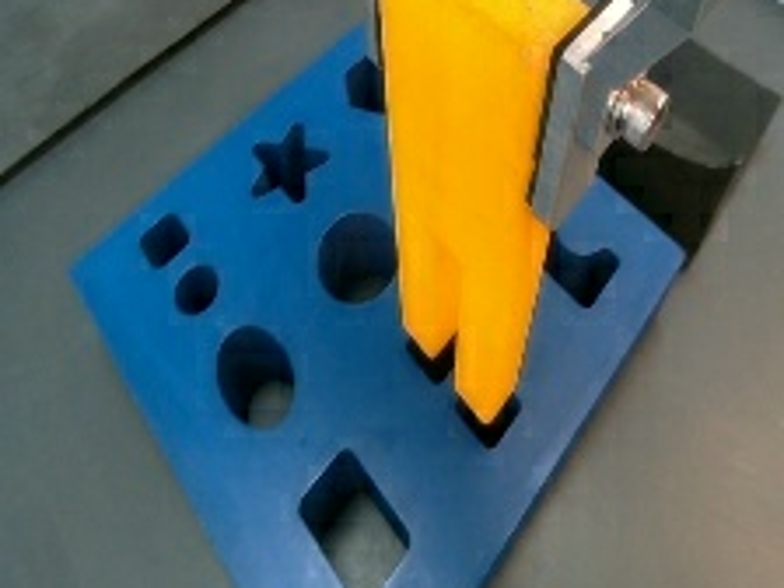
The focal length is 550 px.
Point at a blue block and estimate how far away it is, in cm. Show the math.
Location: (225, 285)
Edges: (124, 224), (543, 484)
Apparent span = √((543 - 124)² + (484 - 224)²) = 493 px
Physical span ≈ 23.8 cm
Depth = focal length · physical span / apparent span = 550 · 23.8 / 493 = 26.6 cm
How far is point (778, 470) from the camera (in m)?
0.28
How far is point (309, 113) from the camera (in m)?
0.33
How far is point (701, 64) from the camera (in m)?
0.37
